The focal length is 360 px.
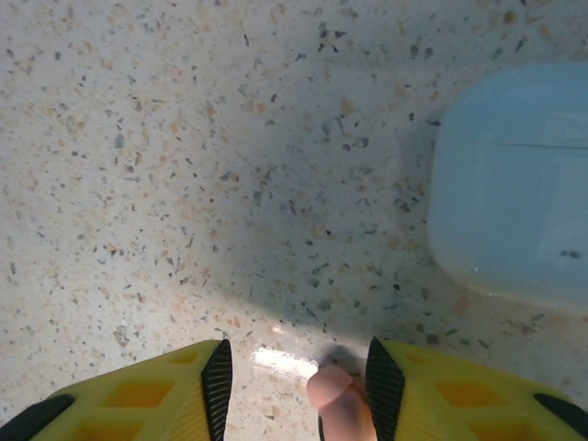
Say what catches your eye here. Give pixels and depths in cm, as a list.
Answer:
- pink earbud [335, 405]: 9.7 cm

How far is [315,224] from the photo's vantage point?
9.8 cm

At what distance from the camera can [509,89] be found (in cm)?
6.1

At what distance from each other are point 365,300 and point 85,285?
0.354ft

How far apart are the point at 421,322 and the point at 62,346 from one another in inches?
5.70

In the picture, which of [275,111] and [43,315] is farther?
[43,315]

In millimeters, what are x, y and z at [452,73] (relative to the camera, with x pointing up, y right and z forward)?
(33, 35, 79)

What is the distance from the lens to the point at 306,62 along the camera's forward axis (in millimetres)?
91

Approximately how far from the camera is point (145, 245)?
122mm

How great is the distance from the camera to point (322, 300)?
0.330 feet

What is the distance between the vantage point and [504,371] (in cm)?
8.5

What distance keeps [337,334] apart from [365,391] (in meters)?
0.018

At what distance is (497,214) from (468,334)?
0.126 feet

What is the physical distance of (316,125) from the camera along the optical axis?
0.093 m

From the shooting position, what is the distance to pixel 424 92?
82 mm

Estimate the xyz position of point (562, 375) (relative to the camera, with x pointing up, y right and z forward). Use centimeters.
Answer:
(-3.4, 6.1, 8.1)

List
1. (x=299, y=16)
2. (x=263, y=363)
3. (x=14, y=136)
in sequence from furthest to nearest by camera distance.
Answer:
(x=14, y=136) > (x=263, y=363) > (x=299, y=16)

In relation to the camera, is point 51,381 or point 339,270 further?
point 51,381
